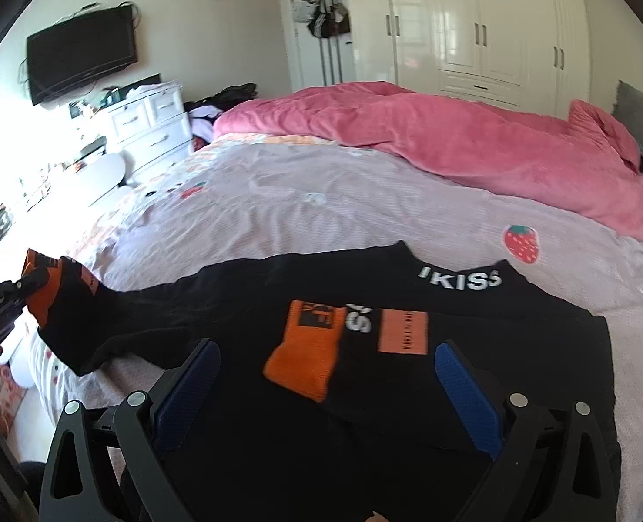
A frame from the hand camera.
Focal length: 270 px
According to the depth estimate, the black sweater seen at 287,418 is 17 centimeters from the camera.
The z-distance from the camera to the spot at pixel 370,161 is 48 centimeters.
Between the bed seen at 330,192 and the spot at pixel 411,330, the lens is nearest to the spot at pixel 411,330.
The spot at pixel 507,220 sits 32 centimeters from the camera.
